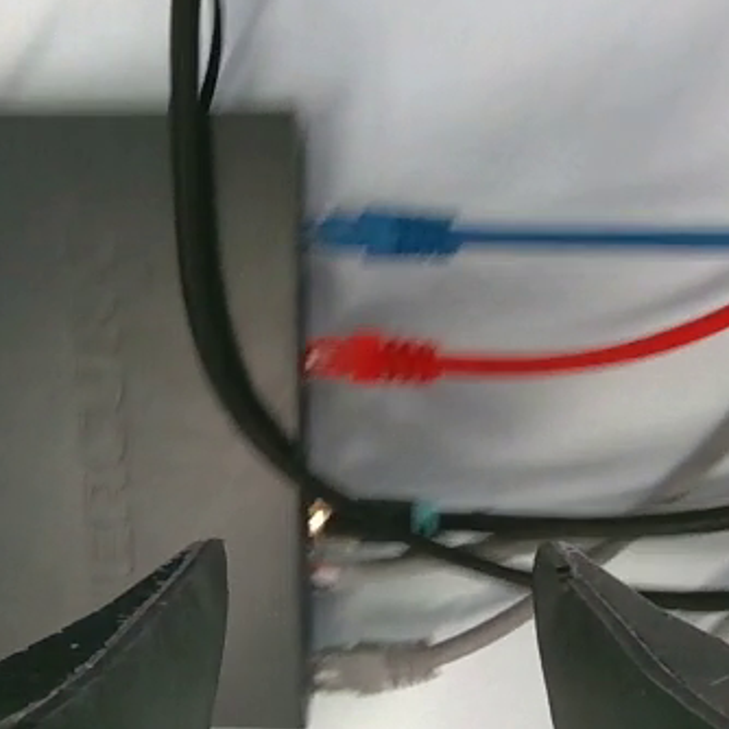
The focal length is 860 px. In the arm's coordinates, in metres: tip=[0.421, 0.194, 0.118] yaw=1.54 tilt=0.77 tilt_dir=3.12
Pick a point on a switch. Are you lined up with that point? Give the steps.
Switch: at (51, 302)
Going straight down, the gripper lands at: (383, 490)
Error right in the picture ~ -0.080 m
Error up in the picture ~ 0.049 m
Picture right, in the arm's axes = (cos(yaw), sin(yaw)) = (cos(1.54), sin(1.54)) = (0.031, 1.000)
Picture up, in the arm's axes = (-sin(yaw), cos(yaw)) = (-1.000, 0.031)
Move = error right * picture right + error up * picture up = -0.080 * (0.031, 1.000) + 0.049 * (-1.000, 0.031) = (-0.051, -0.078) m
New position = tip + move = (0.421, 0.194) + (-0.051, -0.078) = (0.370, 0.116) m
Length of the move = sqrt((-0.051)**2 + (-0.078)**2) = 0.093 m
Lined up (within 0.02 m)? 0.093 >= 0.02, so no
